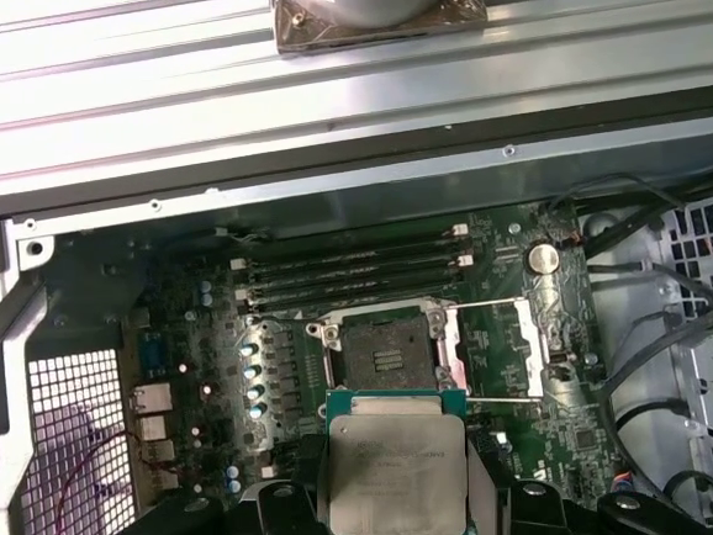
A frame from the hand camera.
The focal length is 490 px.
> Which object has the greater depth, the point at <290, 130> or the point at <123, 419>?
point at <290, 130>
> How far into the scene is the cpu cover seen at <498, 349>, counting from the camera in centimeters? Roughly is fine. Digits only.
33
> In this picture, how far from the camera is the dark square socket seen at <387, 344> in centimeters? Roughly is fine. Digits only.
33
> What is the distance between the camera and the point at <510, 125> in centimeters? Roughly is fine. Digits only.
19
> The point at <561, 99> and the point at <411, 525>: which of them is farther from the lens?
point at <561, 99>
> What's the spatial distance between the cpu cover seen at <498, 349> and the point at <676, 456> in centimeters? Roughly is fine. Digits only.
15
